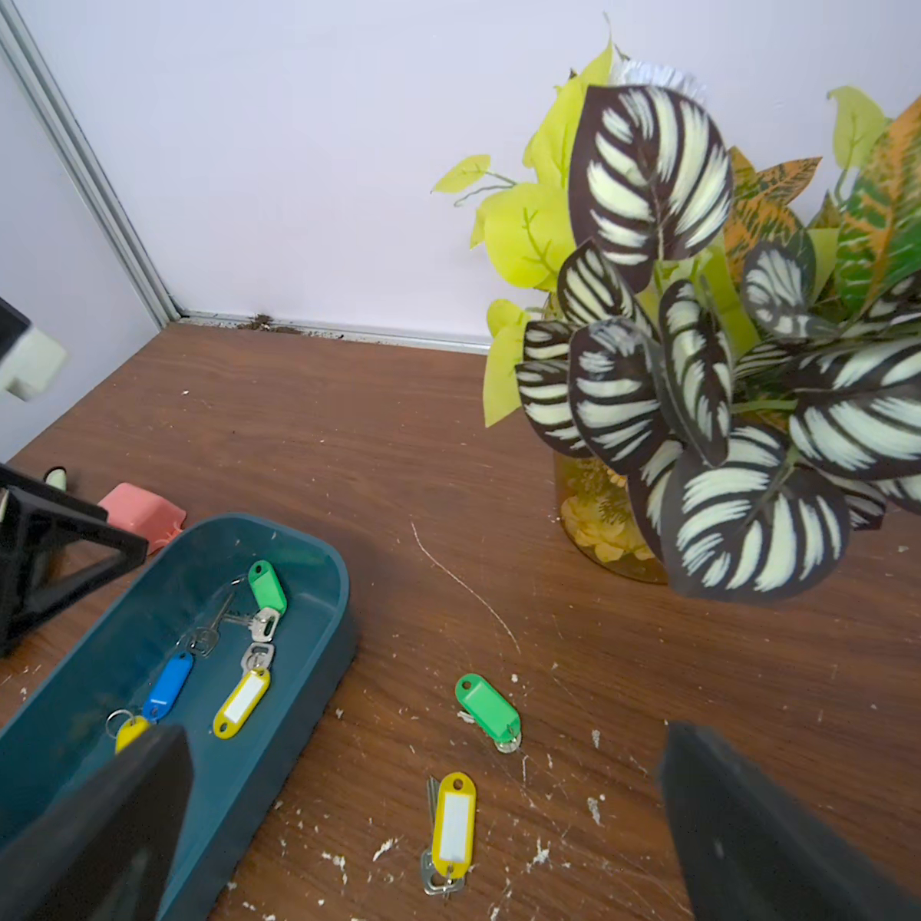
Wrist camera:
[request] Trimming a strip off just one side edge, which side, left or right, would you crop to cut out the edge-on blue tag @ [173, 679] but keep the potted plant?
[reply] Left
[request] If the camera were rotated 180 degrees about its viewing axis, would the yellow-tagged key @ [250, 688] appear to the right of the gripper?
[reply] Yes
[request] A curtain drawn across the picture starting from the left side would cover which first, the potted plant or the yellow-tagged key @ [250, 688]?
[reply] The yellow-tagged key
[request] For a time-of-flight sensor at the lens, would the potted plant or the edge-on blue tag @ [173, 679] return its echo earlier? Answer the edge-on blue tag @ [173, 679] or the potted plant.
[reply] The potted plant
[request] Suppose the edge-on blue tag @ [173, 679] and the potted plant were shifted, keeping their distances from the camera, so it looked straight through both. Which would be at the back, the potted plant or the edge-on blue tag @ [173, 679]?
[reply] The edge-on blue tag
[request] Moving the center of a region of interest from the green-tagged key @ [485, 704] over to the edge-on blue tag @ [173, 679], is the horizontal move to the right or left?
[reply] Left
